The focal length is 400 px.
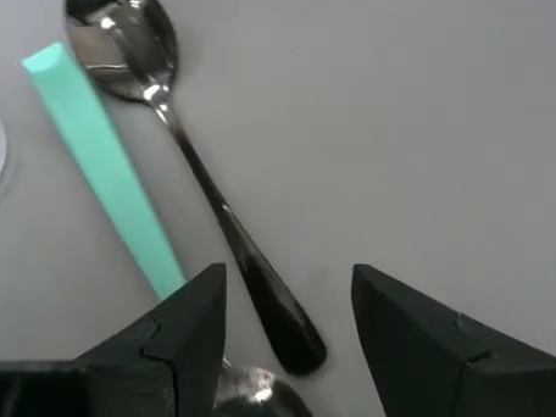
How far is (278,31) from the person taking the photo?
161 mm

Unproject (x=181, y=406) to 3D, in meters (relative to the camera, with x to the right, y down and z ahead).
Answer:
(-0.015, 0.031, 0.061)

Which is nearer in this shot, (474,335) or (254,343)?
(474,335)

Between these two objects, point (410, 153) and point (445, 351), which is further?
point (410, 153)

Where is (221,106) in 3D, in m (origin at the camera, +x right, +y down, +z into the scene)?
(-0.022, -0.040, 0.153)

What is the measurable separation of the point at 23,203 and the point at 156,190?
0.050 meters

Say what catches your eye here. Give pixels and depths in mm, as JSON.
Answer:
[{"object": "teal-green handle", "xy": [103, 171], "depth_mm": 134}, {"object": "all-silver metal spoon", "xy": [256, 271], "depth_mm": 139}]

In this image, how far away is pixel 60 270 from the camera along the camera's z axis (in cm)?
13.7

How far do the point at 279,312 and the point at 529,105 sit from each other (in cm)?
12.3

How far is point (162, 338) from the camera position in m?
0.063

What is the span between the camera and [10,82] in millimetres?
153

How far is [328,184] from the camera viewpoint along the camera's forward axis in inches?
5.80

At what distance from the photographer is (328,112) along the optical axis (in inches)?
6.05

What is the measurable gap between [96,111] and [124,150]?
0.058ft

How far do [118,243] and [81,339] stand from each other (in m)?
0.035

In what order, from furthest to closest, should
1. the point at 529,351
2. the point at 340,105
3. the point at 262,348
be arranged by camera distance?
1. the point at 340,105
2. the point at 262,348
3. the point at 529,351

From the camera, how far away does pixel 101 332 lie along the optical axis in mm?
133

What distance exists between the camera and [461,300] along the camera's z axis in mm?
139
